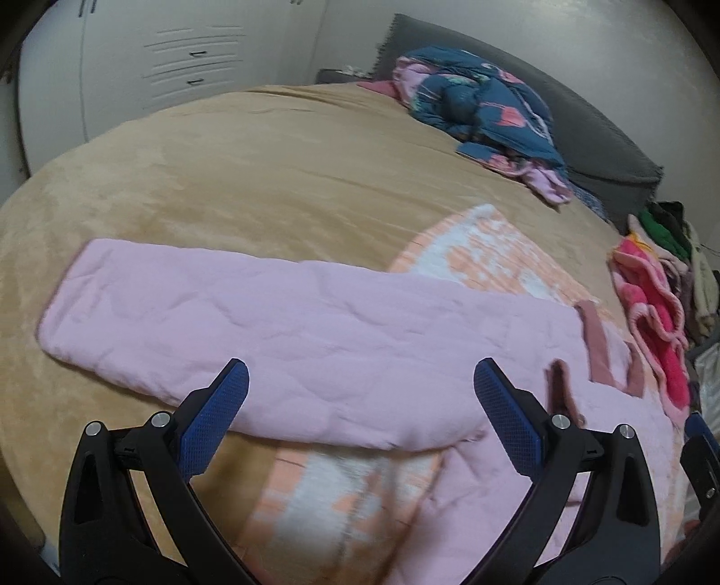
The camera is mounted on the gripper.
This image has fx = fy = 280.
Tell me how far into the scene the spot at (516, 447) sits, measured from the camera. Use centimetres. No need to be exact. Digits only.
7
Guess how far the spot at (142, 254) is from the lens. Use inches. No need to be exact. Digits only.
9
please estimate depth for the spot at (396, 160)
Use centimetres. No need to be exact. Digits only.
59
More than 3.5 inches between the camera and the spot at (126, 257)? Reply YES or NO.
YES
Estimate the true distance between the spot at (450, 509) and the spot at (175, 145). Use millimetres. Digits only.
689
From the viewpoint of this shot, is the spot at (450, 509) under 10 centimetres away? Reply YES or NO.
NO
